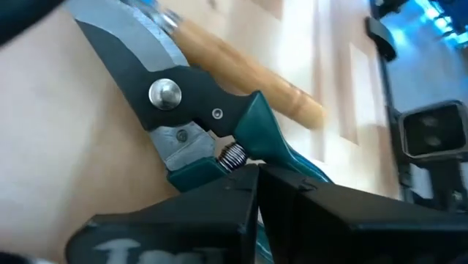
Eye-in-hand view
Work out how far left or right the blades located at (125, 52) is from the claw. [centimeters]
4.8 centimeters to the left.
